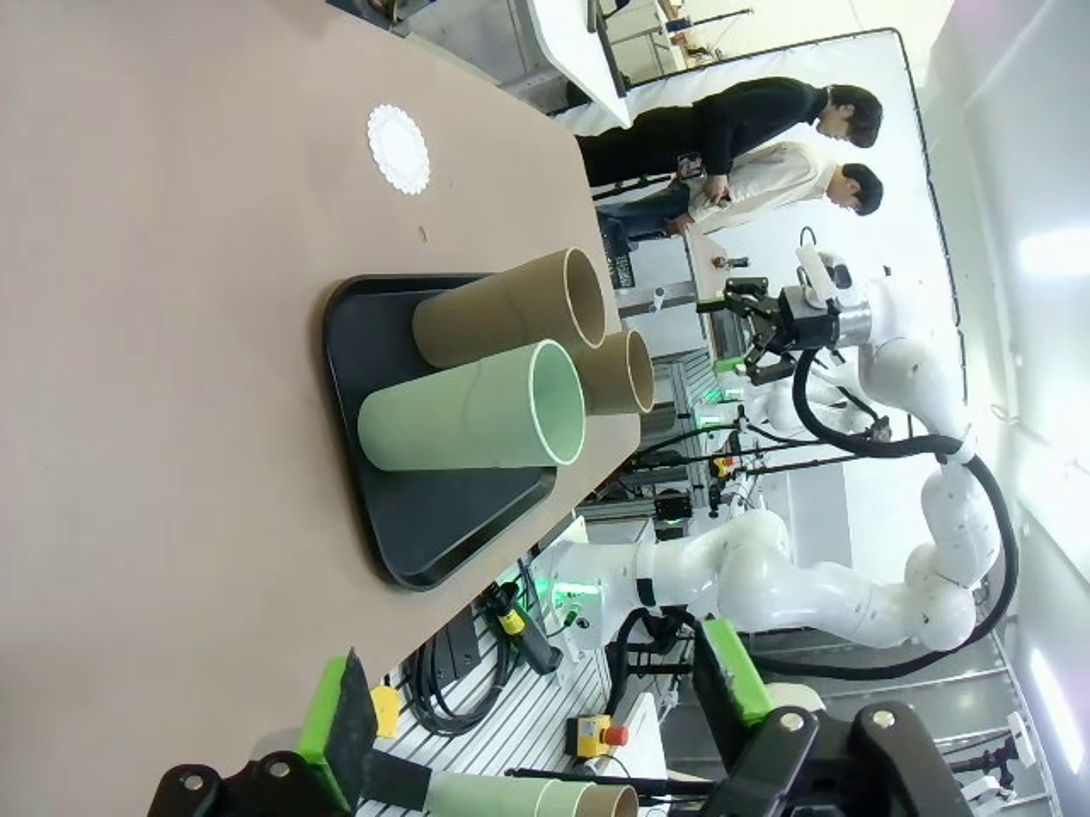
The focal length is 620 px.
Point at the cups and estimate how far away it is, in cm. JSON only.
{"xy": [469, 411], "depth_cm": 40.7}
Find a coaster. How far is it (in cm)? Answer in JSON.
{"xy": [401, 148], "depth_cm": 54.7}
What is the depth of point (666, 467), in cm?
224.4
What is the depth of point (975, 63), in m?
2.31
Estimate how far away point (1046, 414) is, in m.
2.46
